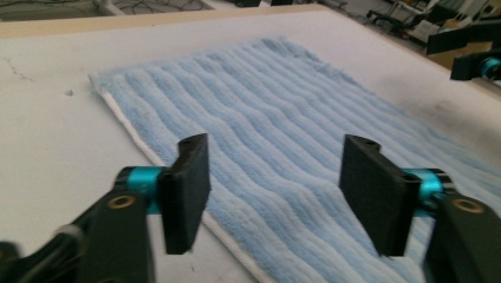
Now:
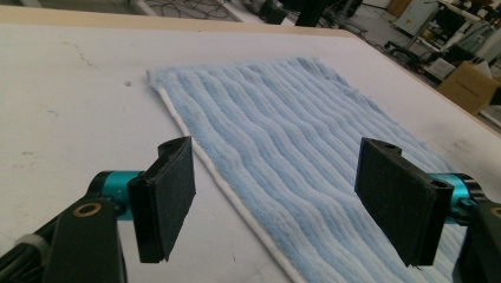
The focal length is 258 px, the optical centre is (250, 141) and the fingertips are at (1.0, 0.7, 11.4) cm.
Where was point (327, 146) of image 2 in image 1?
[297, 129]
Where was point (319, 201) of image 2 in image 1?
[287, 190]
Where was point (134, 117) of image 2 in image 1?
[76, 128]
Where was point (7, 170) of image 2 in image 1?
out of view
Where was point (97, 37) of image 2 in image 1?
[34, 47]
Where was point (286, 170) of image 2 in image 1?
[250, 161]
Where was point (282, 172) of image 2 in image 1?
[246, 164]
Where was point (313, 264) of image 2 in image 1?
[283, 261]
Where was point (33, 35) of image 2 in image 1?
out of view
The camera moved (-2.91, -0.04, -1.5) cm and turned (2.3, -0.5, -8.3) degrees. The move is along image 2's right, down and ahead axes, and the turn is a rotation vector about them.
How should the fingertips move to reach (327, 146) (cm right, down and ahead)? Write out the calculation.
Same point in image 1: (297, 129)
Lens distortion: small
Corrected for the turn = (297, 129) rotated by (-2.3, 0.5, 8.3) degrees = (300, 146)
Disparity in x = 300 - 327 = -27 px
Pixels from centre = 300 - 250 = 50 px
Depth = (focal length * move right - pixels from centre * move ahead) / disparity = (258 * (-2.91) - 50 * (-1.5)) / (-27) = (-750.78 - (-75)) / (-27) = -675.78 / (-27) = 25.0 cm
Right of the camera = (x - centre x) * depth / focal length = (327 - 250) * 25.0 / 258 = 7.5 cm
Down from the camera = (y - centre y) * depth / focal length = (146 - 141) * 25.0 / 258 = 0.5 cm
From the fingertips = (right, down, depth) - fingertips = (7.5, 0.5, 25.0) - (1.0, 0.7, 11.4) = (6.5, -0.2, 13.6) cm
If I closed now, would that point be between the fingertips? no
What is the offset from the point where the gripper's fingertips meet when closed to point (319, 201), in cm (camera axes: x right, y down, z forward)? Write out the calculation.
Same point in image 1: (287, 190)
Lens distortion: small
Corrected for the turn = (287, 190) rotated by (-2.3, 0.5, 8.3) degrees = (281, 206)
Disparity in x = 281 - 319 = -38 px
Pixels from centre = 281 - 250 = 31 px
Depth = (focal length * move right - pixels from centre * move ahead) / disparity = (258 * (-2.91) - 31 * (-1.5)) / (-38) = (-750.78 - (-46.5)) / (-38) = -704.28 / (-38) = 18.5 cm
Right of the camera = (x - centre x) * depth / focal length = (319 - 250) * 18.5 / 258 = 4.9 cm
Down from the camera = (y - centre y) * depth / focal length = (201 - 141) * 18.5 / 258 = 4.3 cm
From the fingertips = (right, down, depth) - fingertips = (4.9, 4.3, 18.5) - (1.0, 0.7, 11.4) = (3.9, 3.6, 7.1) cm
If I closed now, would that point be between the fingertips? no
